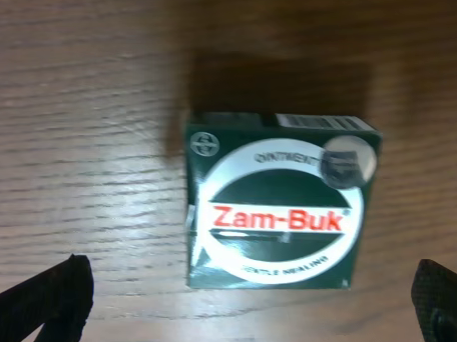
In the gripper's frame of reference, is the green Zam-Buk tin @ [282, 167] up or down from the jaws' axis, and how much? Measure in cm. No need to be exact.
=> 3cm up.
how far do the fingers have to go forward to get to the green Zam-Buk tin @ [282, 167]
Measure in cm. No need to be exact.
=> About 2cm.
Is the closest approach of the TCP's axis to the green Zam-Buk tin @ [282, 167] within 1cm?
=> No
